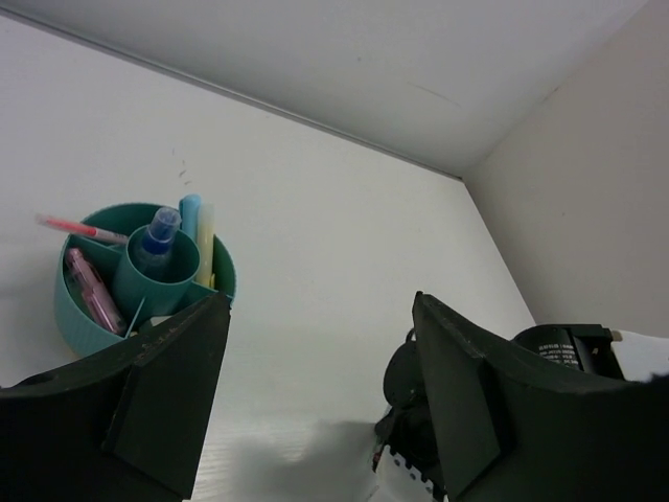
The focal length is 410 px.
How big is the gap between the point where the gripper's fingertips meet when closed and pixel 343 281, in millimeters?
471

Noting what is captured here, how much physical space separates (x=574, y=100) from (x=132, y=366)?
3.667 feet

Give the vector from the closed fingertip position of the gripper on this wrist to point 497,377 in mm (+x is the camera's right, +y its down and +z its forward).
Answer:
(36, 5, -74)

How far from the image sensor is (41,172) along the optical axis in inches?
17.90

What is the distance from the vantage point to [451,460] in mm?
105

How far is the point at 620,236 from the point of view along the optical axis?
0.848m

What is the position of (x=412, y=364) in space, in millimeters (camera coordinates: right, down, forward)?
(58, 88, 321)

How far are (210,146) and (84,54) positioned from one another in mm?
217

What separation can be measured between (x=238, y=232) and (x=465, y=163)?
31.79 inches

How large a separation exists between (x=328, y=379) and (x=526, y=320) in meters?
0.527

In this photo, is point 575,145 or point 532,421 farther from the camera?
point 575,145

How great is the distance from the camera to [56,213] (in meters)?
0.440

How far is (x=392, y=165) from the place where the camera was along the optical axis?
918mm

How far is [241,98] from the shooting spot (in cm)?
75.3

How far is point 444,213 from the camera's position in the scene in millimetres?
920

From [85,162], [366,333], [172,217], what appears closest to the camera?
[172,217]

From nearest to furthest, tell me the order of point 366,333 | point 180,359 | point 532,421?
point 532,421 < point 180,359 < point 366,333

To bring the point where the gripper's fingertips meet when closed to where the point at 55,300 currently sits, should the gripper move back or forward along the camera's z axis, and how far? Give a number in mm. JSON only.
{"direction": "forward", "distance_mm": 193}

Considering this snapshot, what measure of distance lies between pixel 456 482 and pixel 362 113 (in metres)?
0.896

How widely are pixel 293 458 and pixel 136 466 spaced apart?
0.387 m

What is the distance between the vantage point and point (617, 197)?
858 mm

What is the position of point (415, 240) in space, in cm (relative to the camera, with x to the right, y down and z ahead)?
(14.9, -2.3, 79.2)

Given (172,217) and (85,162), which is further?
(85,162)

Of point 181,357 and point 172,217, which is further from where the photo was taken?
point 172,217

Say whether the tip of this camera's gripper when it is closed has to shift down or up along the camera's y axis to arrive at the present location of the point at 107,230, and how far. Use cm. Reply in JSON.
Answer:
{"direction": "up", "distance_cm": 3.9}

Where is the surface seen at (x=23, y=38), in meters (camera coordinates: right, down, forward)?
(-0.424, -0.287, 0.547)

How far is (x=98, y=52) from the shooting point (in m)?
0.609
